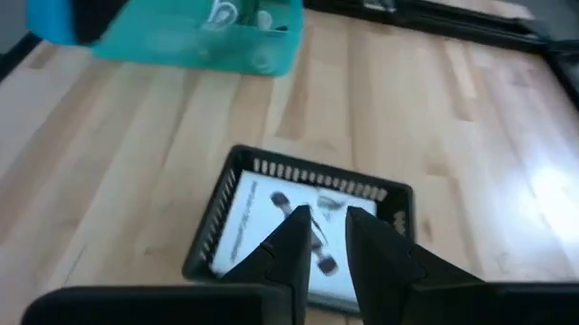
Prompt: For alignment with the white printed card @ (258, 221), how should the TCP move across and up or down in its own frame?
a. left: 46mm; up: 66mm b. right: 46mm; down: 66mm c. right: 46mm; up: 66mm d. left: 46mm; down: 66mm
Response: d

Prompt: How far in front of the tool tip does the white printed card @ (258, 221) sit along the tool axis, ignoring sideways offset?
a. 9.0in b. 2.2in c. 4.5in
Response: c

